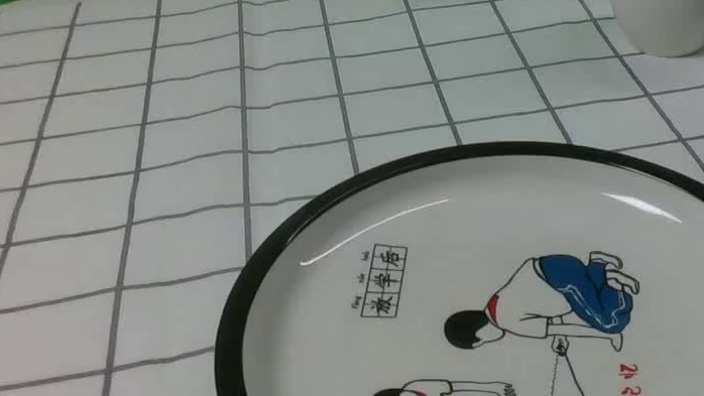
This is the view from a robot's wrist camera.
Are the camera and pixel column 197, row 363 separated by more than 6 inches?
yes
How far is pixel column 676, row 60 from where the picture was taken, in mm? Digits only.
437
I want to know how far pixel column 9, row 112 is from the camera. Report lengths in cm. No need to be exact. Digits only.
46
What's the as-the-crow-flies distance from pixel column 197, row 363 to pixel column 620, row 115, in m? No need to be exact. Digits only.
0.22
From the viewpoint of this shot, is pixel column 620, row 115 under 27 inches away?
yes
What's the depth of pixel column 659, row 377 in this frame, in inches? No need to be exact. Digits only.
11
